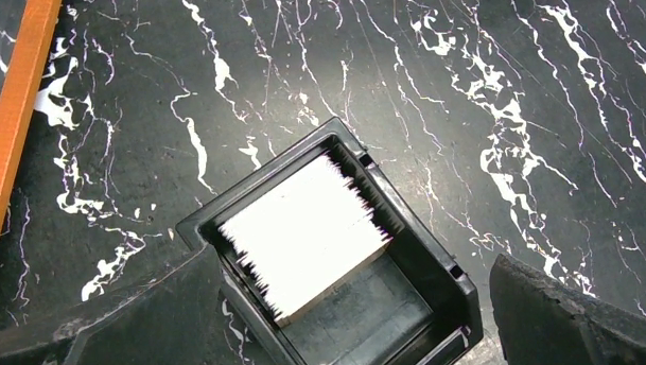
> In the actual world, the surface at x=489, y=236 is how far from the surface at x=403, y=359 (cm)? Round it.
12
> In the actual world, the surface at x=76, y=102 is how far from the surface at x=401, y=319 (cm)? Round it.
30
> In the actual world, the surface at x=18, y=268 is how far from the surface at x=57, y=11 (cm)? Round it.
19
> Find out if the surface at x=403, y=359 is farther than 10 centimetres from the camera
Yes
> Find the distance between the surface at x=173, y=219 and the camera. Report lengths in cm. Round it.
35
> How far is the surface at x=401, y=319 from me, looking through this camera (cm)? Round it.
34
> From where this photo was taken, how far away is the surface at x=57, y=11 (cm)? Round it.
36
